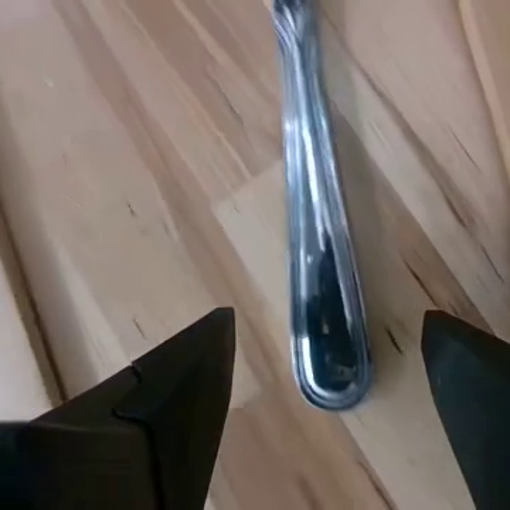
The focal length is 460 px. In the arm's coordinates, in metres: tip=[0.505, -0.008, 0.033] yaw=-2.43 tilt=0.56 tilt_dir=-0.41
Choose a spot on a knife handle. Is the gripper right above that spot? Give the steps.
Knife handle: at (318, 268)
Spot straight below the gripper: (338, 338)
Error right in the image: about -0.005 m
Error up in the image: about 0.017 m
Image right, in the arm's axes = (cos(yaw), sin(yaw)) = (cos(-2.43), sin(-2.43)) = (-0.757, -0.653)
Image up, in the arm's axes = (-sin(yaw), cos(yaw)) = (0.653, -0.757)
Move = error right * image right + error up * image up = -0.005 * (-0.757, -0.653) + 0.017 * (0.653, -0.757) = (0.015, -0.010) m
New position = tip + move = (0.505, -0.008) + (0.015, -0.010) = (0.520, -0.018) m
Length of the move = sqrt(0.015^2 + (-0.010)^2) = 0.018 m
Lined up (within 0.02 m)? 0.018 < 0.02, so yes
